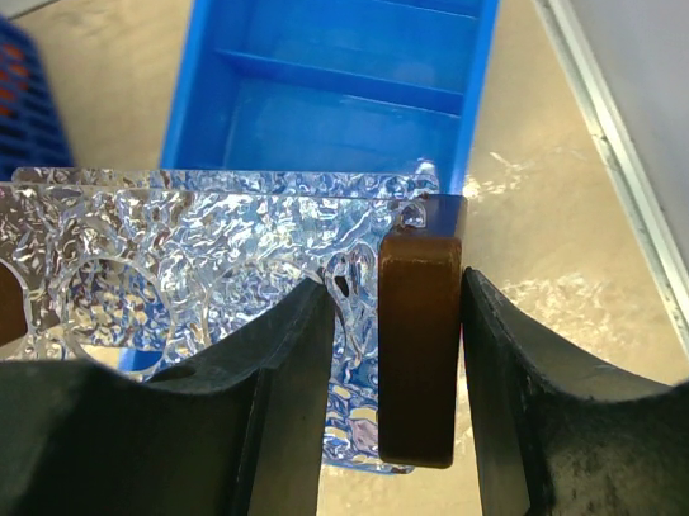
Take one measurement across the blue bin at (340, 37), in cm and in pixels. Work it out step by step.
Physical size ≈ 19.7 cm
Opposite edges: (188, 33), (482, 85)
Size in the image = √((482 - 188)² + (85 - 33)²) = 299 px
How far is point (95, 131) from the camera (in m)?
0.414
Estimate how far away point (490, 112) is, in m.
0.406
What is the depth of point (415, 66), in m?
0.405
